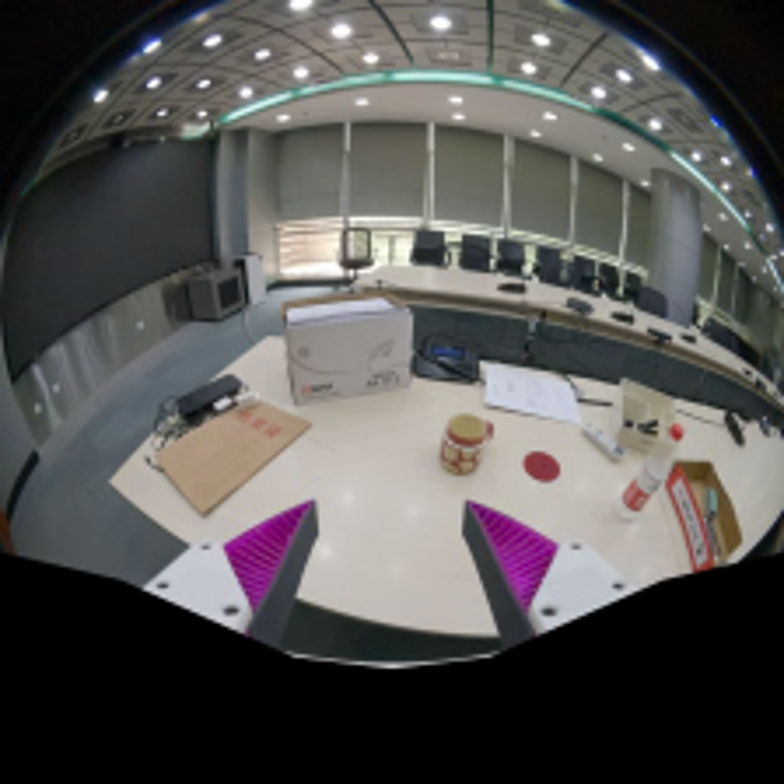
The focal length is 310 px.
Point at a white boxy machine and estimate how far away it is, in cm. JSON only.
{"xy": [348, 344], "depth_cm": 72.0}
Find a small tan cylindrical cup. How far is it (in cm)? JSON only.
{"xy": [467, 442], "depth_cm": 54.6}
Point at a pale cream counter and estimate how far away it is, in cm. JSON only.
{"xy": [369, 509], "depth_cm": 51.4}
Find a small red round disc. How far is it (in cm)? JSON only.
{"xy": [544, 463], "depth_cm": 61.0}
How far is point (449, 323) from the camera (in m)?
2.162
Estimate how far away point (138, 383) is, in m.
2.384
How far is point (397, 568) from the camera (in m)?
0.415
